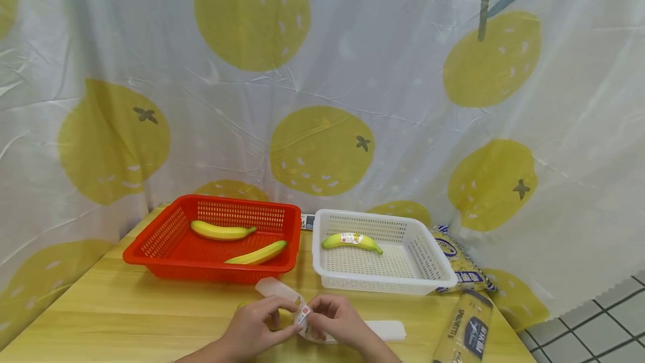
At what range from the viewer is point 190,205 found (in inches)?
27.13

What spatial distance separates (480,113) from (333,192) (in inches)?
20.24

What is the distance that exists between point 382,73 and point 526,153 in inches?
18.30

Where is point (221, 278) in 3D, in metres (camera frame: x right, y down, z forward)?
(-0.242, 0.242, 0.534)

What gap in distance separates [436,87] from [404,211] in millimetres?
457

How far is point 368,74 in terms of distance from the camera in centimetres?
62.3

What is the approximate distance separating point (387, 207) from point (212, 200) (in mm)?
580

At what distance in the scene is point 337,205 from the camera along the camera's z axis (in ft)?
2.811

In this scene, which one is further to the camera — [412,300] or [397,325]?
[412,300]

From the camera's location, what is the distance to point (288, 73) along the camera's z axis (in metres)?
0.608

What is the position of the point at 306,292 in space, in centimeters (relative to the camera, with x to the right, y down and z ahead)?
(-5.6, 29.6, 57.5)

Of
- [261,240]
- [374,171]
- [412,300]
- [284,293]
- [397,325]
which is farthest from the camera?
[374,171]

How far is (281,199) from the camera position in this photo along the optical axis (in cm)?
81.8

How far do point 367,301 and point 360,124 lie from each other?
53.0cm

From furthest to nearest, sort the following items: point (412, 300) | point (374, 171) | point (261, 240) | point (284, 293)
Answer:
point (374, 171), point (261, 240), point (412, 300), point (284, 293)

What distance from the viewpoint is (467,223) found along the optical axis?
78.3 centimetres

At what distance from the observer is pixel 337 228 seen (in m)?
0.766

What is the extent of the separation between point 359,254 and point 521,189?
1.585 ft

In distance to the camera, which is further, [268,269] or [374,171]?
[374,171]

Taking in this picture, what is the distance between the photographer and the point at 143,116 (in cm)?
62.6

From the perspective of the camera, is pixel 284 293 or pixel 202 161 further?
pixel 202 161

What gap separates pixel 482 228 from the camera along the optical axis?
731 millimetres

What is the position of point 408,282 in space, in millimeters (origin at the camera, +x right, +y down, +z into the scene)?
(193, 272, 582)
